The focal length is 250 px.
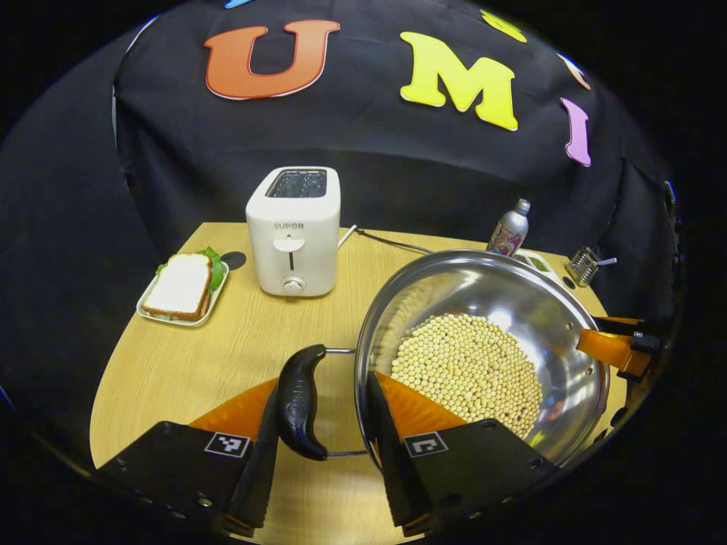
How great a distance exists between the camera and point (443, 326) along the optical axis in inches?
8.82

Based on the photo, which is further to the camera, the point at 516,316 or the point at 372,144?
the point at 372,144

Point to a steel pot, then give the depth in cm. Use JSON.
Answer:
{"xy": [494, 295], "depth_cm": 23.3}

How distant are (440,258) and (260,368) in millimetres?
244

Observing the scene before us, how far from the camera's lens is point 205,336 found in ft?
0.868

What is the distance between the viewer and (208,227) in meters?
0.460

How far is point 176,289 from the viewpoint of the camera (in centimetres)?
27.0

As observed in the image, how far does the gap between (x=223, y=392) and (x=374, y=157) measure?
57.0cm

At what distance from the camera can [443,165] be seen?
520mm

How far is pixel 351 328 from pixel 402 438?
0.252m

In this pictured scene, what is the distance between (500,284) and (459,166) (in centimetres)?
44.0

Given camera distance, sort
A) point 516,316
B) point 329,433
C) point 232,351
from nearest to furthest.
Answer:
point 329,433 → point 516,316 → point 232,351

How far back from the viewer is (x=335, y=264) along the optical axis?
32.7 cm

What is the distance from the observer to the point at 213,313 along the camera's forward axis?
0.295 meters

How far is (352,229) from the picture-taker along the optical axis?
504mm

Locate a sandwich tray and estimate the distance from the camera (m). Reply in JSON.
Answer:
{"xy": [205, 316], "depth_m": 0.269}

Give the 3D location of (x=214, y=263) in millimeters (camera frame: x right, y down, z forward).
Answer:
(-236, -18, 334)

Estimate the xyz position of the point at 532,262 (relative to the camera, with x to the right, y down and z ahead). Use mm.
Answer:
(425, -30, 497)

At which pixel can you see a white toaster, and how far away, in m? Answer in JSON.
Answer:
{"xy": [294, 231], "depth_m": 0.264}

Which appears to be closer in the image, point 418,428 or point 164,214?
point 418,428
